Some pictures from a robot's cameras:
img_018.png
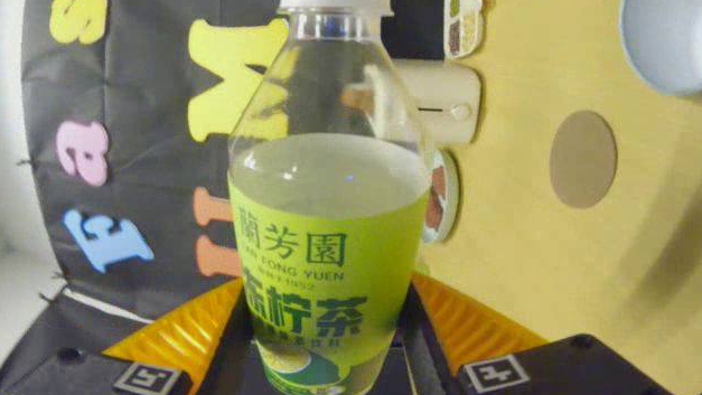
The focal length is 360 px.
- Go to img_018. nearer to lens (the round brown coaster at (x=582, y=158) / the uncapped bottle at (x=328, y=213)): the uncapped bottle
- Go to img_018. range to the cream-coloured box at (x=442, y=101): 49.8 centimeters
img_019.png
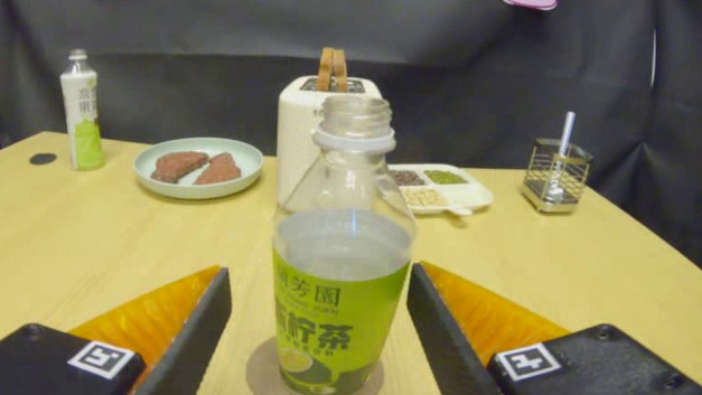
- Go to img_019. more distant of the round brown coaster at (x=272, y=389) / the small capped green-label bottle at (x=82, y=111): the small capped green-label bottle
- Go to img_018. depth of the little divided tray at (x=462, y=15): 56.0 centimeters
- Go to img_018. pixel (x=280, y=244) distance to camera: 9.4 centimeters
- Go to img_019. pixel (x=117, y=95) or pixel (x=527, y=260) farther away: pixel (x=117, y=95)
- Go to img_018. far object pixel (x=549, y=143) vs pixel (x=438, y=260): pixel (x=438, y=260)
